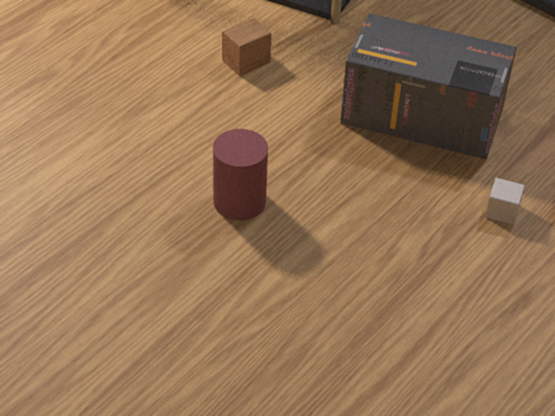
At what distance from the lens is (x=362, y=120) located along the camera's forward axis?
1022 millimetres

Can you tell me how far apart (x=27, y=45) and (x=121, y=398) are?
40.4 centimetres

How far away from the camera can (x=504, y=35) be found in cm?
112.7

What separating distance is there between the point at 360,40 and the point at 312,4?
15.0 centimetres

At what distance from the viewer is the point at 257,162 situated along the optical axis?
0.910 m

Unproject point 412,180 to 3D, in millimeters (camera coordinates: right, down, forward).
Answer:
(111, -22, 987)

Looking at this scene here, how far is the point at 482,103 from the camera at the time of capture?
0.968m

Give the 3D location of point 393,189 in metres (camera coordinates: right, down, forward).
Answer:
(0.094, -0.015, 0.979)

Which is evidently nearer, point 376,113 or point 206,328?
point 206,328

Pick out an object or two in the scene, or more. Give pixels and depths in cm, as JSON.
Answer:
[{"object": "block", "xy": [246, 47], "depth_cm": 105.5}, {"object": "cylinder", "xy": [239, 173], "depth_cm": 91.2}]

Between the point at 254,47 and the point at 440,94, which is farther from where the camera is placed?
the point at 254,47

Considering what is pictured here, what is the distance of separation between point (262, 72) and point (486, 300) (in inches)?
12.26

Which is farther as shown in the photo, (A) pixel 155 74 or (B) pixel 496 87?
(A) pixel 155 74

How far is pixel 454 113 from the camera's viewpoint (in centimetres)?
98.4

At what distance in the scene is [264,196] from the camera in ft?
3.106

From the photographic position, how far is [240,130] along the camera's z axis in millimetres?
935

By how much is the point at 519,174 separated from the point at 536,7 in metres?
0.235

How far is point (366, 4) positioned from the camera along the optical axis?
1.154 m
